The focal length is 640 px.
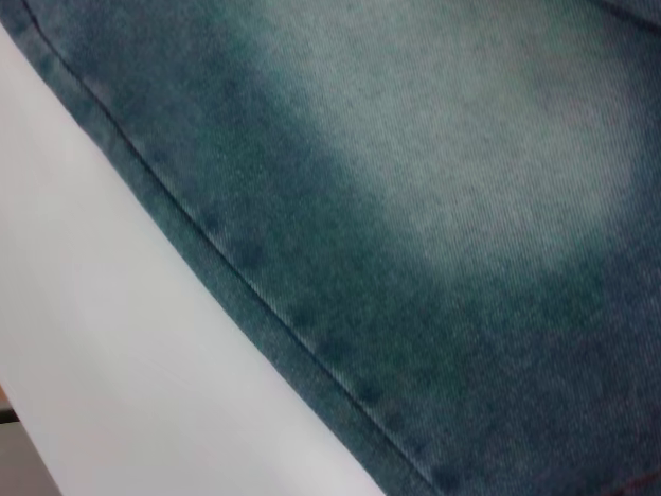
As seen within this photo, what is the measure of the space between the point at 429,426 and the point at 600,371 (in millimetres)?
54

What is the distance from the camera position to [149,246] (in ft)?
0.802

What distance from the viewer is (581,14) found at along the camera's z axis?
0.203 metres

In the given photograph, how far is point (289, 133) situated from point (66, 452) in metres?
0.147

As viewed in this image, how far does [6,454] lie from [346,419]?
1.445 ft

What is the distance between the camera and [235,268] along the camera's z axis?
0.754 feet

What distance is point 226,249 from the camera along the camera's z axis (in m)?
0.232

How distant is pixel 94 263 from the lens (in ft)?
0.826

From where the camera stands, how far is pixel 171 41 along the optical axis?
0.250 meters

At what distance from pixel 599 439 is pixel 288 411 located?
0.319ft

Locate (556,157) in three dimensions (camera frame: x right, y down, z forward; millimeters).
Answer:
(70, -28, 200)

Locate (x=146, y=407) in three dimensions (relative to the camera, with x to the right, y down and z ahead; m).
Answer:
(-0.067, 0.058, 0.237)

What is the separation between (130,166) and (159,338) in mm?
67

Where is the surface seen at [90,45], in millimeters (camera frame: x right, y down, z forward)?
(-96, -81, 260)

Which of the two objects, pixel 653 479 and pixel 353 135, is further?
pixel 353 135

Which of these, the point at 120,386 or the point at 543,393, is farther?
the point at 120,386

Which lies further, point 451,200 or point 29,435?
point 29,435

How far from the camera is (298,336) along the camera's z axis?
220mm

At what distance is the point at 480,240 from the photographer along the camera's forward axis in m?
0.205

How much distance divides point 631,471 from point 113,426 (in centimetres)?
17.5

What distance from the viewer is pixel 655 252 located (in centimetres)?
18.8
